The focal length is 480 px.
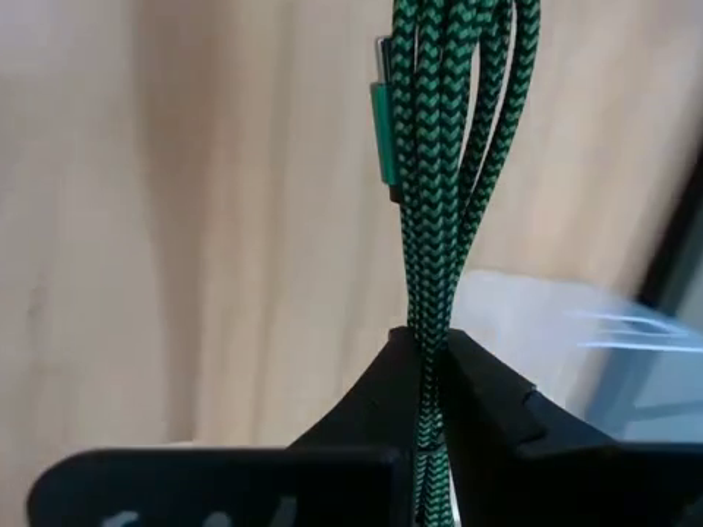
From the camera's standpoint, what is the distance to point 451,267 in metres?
0.087

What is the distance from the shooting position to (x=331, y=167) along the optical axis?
0.641ft

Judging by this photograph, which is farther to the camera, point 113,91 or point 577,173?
point 577,173

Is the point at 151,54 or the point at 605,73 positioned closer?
the point at 151,54

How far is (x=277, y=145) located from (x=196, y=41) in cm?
4.3

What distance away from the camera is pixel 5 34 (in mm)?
149

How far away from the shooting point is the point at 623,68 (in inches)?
8.65

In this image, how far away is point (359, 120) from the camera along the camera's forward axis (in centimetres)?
19.1

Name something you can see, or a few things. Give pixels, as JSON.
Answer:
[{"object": "green plug", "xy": [382, 125]}]

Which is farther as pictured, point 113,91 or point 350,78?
point 350,78

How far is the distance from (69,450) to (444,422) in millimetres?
186

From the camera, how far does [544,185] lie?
0.761 feet

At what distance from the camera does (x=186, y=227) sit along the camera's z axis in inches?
7.37

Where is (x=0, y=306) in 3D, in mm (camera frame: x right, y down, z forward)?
(-125, 16, 178)

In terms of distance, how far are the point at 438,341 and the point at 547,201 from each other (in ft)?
0.571

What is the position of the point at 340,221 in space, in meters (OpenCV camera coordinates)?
(-0.004, -0.018, 0.206)

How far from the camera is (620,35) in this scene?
21.2cm

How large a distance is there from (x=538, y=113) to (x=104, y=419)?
0.235m
